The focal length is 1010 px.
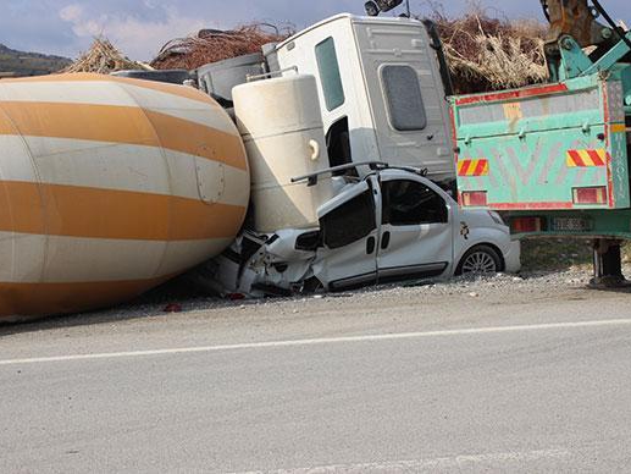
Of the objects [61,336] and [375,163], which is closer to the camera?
[61,336]

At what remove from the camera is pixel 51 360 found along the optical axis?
8475 millimetres

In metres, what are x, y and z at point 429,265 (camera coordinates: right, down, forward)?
(1.49, 0.38, 13.32)

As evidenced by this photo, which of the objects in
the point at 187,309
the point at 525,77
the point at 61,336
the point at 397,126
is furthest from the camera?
the point at 525,77

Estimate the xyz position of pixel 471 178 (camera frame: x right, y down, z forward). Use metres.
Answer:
(1.72, -0.64, 11.19)

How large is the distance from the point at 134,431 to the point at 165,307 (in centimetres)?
653

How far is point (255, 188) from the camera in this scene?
42.7 ft

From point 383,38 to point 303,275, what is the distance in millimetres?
4163

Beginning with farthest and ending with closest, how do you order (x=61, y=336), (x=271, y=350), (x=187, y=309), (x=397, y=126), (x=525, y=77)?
1. (x=525, y=77)
2. (x=397, y=126)
3. (x=187, y=309)
4. (x=61, y=336)
5. (x=271, y=350)

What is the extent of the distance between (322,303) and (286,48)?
541 centimetres

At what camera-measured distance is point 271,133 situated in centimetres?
1283

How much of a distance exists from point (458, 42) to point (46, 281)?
1258 centimetres

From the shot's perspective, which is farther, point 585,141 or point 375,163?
point 375,163

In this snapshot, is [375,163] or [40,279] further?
[375,163]

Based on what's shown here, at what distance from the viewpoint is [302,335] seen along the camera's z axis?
30.0ft

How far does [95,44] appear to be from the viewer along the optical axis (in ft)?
61.0

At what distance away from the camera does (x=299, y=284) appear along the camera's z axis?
12717mm

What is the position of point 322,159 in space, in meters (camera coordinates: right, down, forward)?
(0.09, -0.99, 12.91)

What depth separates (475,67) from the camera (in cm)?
2010

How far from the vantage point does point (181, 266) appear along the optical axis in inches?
492

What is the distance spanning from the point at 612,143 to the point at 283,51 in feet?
24.5

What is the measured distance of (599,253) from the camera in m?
11.5

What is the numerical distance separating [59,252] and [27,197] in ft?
2.34
